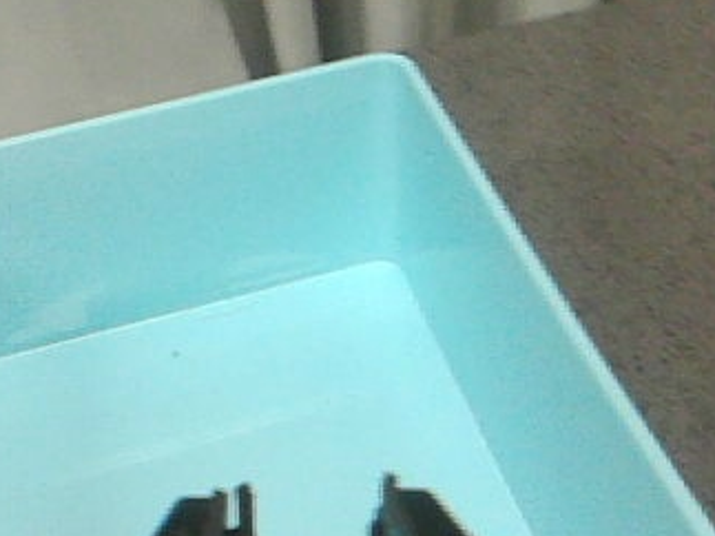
The actual distance between pixel 251,244 and pixel 709,311 is close to 18.9 cm.
In terms of distance to the camera, between pixel 525,176 and pixel 47,421 the larger belongs to pixel 525,176.
From the lens, pixel 417,102 is about 40.9 cm away.
